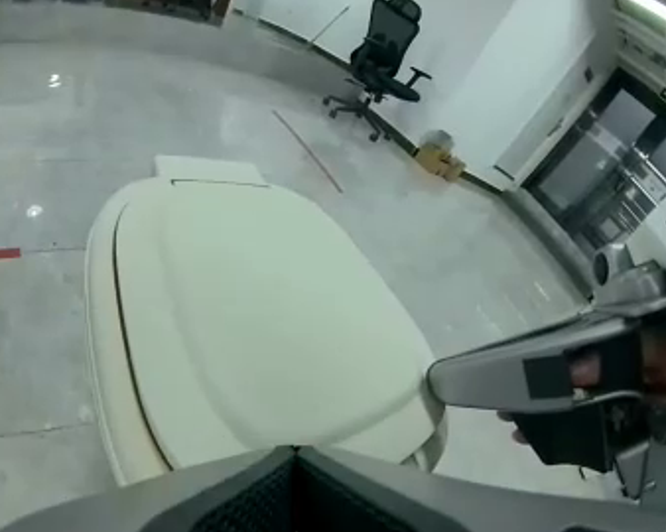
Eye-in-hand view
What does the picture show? A gripper is next to a large white object with a closed lid in a room with a shiny grey floor, a black office chair and a glass door in the background.
Camera-to-point at [133, 326] range, in m? Just the number. 0.119
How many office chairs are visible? One
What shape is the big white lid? It is a rounded oval.
Guess how far the point at [458, 168] is from the lens. Report lengths in m. Just the number. 2.734
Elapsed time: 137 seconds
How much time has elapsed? 137 seconds
